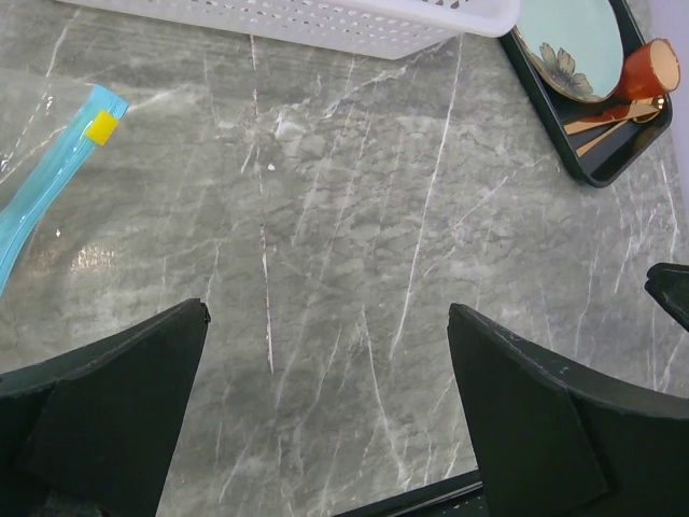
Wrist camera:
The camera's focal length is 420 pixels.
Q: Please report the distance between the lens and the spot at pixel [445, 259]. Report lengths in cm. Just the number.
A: 37.4
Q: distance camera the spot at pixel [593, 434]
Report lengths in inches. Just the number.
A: 2.5
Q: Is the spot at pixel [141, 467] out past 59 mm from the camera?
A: yes
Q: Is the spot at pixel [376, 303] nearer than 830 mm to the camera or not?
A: yes
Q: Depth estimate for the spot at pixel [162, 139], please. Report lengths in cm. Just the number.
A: 28.1
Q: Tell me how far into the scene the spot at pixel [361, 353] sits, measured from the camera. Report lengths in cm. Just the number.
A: 32.5
